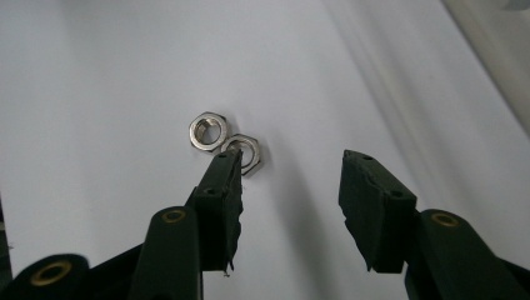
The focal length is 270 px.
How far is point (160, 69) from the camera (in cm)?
17.5
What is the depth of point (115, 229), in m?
0.15
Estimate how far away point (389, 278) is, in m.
0.13
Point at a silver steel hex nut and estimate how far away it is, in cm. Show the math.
Pixel: (209, 120)
Edges: (194, 145), (223, 117)
Size in pixels = √((223 - 194)² + (145 - 117)²) = 40 px
Physical size ≈ 2.3 cm
Depth = focal length × physical size / size in pixels = 270 × 2.3 / 40 = 15.5 cm
